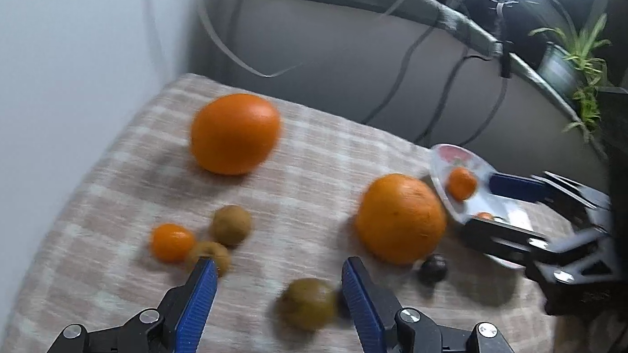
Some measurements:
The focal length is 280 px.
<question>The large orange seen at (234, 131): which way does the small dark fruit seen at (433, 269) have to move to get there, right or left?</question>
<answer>Left</answer>
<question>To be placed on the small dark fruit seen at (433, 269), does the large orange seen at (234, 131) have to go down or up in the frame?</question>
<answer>Down</answer>
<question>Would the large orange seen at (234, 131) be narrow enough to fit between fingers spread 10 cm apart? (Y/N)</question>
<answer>Y</answer>
